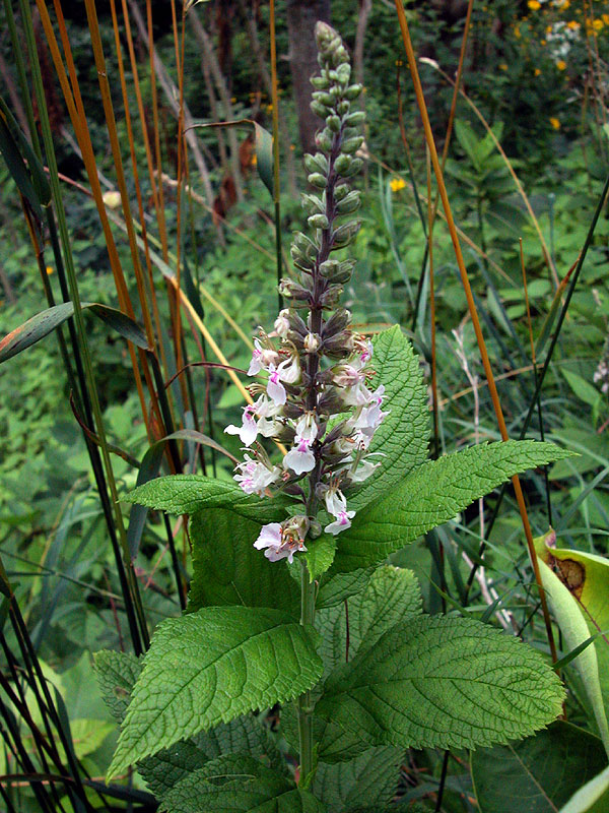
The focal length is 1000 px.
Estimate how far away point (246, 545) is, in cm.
36.6
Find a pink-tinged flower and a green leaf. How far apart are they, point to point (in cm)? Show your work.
Pink-tinged flower: at (278, 543), depth ≈ 33.0 cm
Green leaf: at (442, 688), depth ≈ 32.6 cm
Gap across the image ≈ 7.1 cm
Depth gap = 33.0 - 32.6 = 0.4 cm
Straight-line distance = √(gap across the image² + depth gap²) = √(7.1² + 0.4²) = 7.1 cm
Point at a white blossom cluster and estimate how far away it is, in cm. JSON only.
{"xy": [315, 345], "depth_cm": 32.1}
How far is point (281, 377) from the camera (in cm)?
32.7
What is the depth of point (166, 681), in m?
0.29
